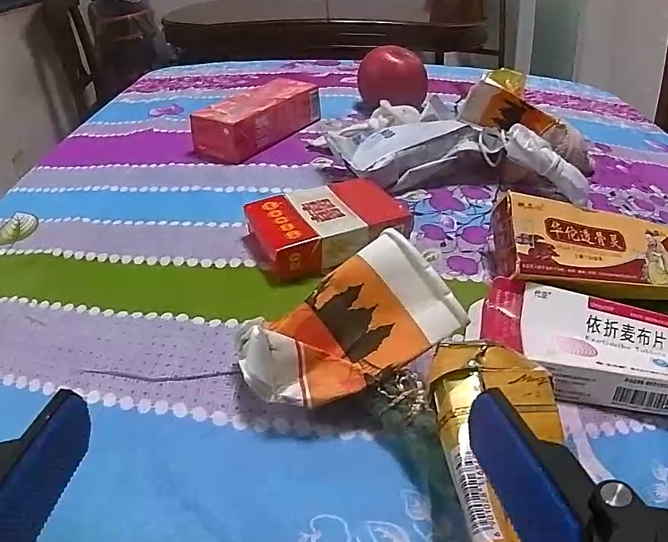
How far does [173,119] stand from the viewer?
0.467 meters

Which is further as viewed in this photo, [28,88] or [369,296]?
[28,88]

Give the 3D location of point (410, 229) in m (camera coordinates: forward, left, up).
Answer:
(0.284, -0.047, 0.025)

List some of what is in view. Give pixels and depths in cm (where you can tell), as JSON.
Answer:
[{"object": "striped floral cloth", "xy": [157, 412], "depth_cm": 18.7}, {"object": "yellow-red flat box", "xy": [596, 250], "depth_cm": 24.6}, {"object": "red apple", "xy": [392, 77], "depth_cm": 45.0}, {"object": "gold pack", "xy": [481, 466]}, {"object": "white medicine box", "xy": [596, 350], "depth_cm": 20.8}, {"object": "crumpled orange carton", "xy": [357, 327], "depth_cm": 19.1}]

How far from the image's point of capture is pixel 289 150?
15.81 inches

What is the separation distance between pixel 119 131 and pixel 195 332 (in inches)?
12.72

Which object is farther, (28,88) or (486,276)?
(28,88)

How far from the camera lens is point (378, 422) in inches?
7.42

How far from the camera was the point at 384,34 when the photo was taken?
1.065m

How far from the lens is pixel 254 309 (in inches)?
9.49

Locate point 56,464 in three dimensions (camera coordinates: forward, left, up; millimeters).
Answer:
(83, 58, -43)

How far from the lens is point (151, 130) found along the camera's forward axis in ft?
1.462

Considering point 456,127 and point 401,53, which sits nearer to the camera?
point 456,127

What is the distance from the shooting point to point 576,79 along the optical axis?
7.146 feet

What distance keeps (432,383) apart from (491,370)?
0.073 feet

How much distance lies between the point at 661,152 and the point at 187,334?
0.551m

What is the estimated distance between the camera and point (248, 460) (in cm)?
17.3

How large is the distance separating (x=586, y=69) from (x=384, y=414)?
2622 millimetres
